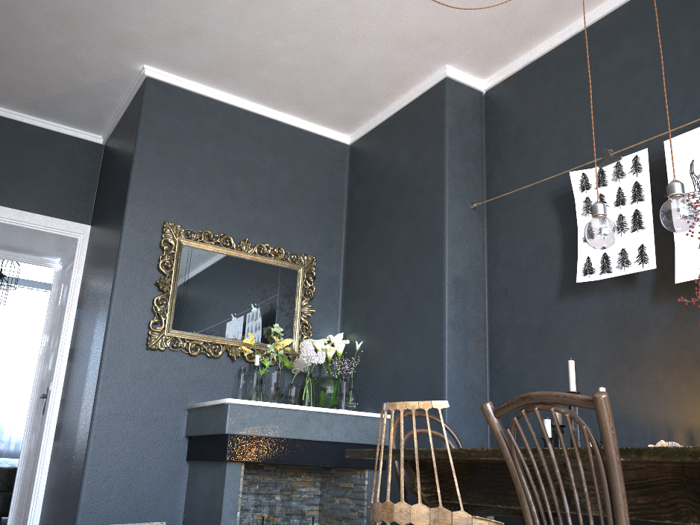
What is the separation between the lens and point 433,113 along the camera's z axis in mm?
4028

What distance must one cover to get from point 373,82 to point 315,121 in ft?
2.13

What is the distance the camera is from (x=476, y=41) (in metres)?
3.74

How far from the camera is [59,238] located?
4991mm

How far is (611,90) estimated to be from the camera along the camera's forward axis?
3.27 meters

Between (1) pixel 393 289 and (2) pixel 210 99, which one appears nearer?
(1) pixel 393 289

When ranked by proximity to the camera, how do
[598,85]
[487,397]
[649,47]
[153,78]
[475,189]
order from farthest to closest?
[153,78] > [475,189] > [487,397] > [598,85] > [649,47]

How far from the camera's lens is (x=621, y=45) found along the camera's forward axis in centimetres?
328

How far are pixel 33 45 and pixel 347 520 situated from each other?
3.35m

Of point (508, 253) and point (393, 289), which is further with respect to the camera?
point (393, 289)

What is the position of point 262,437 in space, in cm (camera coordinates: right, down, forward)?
(-45, 89, 337)

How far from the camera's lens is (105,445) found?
3511 mm

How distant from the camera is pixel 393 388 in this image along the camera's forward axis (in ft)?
12.5

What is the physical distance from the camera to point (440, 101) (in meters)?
3.99

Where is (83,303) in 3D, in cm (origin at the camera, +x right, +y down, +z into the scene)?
(-178, 28, 443)

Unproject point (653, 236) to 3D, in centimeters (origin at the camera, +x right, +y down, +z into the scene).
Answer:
(129, -11, 280)

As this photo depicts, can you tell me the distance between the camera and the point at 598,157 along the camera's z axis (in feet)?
10.7

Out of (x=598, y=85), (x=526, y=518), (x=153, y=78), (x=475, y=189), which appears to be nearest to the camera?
(x=526, y=518)

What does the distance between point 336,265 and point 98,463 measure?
195 cm

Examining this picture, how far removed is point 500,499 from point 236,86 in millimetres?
3171

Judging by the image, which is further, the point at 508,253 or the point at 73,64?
the point at 73,64

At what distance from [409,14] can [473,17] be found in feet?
1.12

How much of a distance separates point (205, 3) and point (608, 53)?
2115 mm
